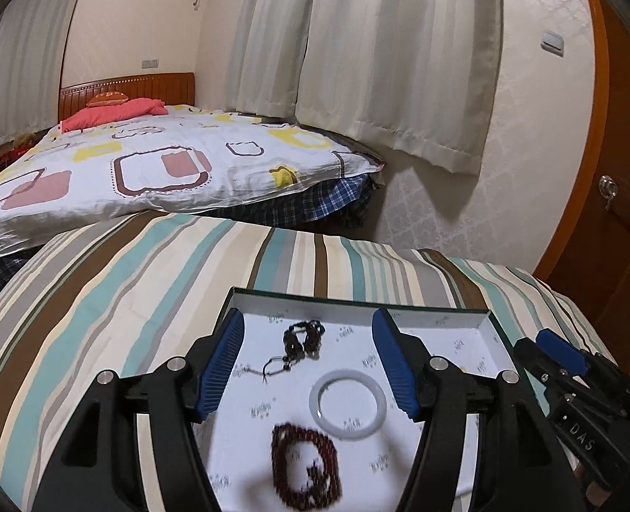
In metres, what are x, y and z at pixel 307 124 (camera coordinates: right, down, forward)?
(-0.033, -0.591, 1.061)

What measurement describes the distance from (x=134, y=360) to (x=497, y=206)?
3.211 ft

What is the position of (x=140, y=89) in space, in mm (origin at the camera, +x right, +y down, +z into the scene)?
(-1566, -1488, 1560)

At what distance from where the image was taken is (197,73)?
6.153ft

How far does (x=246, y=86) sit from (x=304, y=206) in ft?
3.088

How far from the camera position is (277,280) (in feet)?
1.048

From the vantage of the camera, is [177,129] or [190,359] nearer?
[190,359]

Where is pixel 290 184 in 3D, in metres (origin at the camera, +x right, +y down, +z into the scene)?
(-0.069, -0.202, 0.713)

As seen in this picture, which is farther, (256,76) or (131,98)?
(131,98)

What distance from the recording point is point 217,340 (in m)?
0.084

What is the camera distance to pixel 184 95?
1.917m

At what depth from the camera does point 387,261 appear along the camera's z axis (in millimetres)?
382

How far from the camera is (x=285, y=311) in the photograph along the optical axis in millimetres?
269

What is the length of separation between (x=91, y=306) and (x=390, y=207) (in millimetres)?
1018

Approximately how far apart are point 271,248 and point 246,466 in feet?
0.968

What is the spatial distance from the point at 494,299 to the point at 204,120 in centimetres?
145.5

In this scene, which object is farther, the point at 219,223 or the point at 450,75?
the point at 450,75

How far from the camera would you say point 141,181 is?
472 millimetres

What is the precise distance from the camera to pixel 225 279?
1.005 feet

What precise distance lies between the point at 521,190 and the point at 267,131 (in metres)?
0.956

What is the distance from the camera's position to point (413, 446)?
16.7cm

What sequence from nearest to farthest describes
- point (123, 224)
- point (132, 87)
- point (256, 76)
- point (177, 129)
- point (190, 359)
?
1. point (190, 359)
2. point (123, 224)
3. point (177, 129)
4. point (256, 76)
5. point (132, 87)

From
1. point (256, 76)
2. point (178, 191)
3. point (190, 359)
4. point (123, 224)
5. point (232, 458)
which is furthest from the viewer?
point (256, 76)
